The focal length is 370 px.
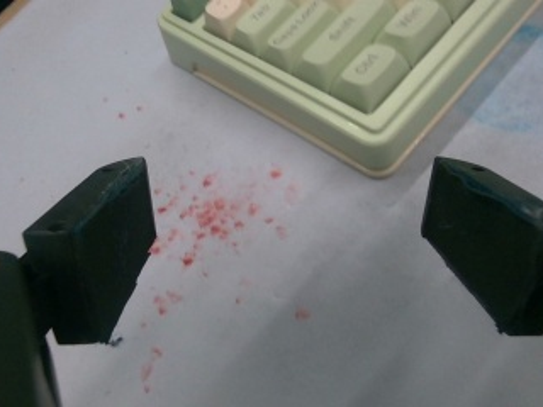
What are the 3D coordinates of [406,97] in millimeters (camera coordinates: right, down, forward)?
(44, -35, 121)

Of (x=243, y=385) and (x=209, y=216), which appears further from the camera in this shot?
(x=209, y=216)

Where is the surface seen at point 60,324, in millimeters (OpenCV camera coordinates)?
(-42, 24, 73)

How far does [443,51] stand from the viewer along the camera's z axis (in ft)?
0.408

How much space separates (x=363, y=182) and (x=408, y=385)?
0.068 metres

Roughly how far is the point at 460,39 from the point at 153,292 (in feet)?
0.480

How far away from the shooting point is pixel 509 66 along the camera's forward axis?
13.7 cm

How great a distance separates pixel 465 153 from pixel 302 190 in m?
0.059

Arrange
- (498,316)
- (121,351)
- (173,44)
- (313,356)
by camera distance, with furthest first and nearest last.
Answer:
1. (173,44)
2. (121,351)
3. (313,356)
4. (498,316)

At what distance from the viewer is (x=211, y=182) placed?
16.3 centimetres

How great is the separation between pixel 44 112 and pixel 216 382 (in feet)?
0.691

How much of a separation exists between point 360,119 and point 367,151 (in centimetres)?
1.1

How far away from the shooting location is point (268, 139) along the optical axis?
16.3 centimetres

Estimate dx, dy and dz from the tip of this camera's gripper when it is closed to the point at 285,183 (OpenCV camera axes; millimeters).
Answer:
(1, -3, 41)

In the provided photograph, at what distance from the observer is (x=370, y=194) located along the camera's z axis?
5.29 inches

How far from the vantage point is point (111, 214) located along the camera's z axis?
8.1cm

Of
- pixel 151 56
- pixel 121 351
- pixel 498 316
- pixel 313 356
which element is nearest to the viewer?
pixel 498 316

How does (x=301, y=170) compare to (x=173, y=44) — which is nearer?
(x=301, y=170)

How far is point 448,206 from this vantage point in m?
0.090

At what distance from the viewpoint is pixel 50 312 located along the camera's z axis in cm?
7.1

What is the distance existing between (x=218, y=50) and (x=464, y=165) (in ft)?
0.379

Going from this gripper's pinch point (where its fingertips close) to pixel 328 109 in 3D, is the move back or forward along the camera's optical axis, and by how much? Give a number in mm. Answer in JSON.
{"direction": "forward", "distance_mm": 23}

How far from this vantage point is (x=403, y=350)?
109mm

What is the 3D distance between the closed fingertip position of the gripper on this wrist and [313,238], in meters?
0.033

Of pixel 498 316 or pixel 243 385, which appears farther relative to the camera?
pixel 243 385

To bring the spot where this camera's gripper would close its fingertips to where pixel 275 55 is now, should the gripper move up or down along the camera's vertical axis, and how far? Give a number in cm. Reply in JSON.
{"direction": "up", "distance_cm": 5.3}

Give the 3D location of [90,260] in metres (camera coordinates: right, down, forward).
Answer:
(-0.036, 0.011, 0.072)
